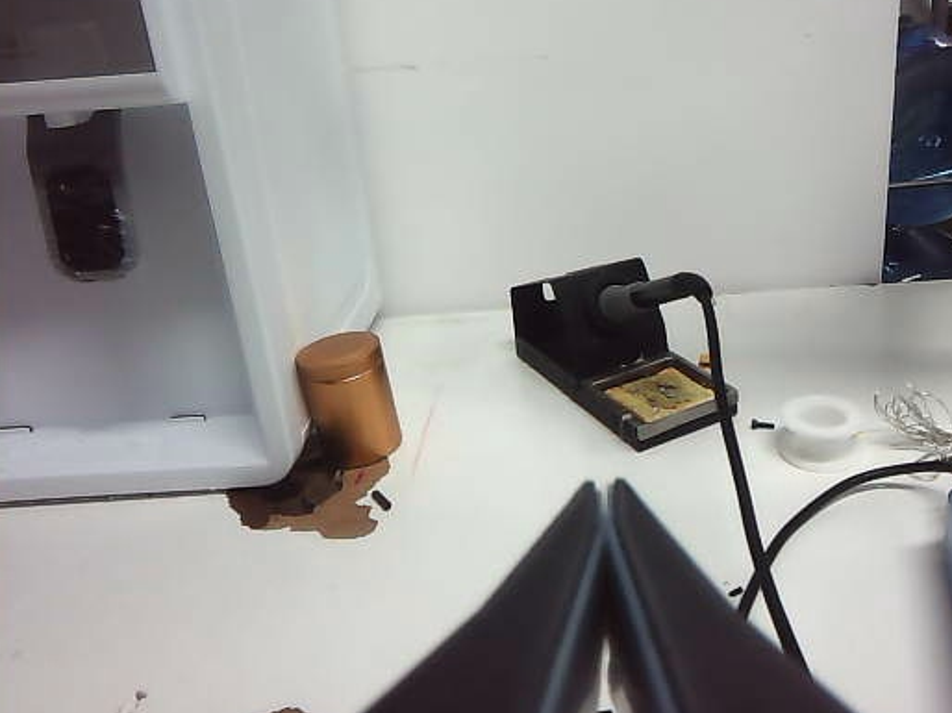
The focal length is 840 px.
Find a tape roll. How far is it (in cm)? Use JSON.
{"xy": [814, 439], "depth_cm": 47.1}
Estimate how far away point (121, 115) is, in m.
0.41
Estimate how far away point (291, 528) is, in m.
0.44
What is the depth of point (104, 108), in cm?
40.3
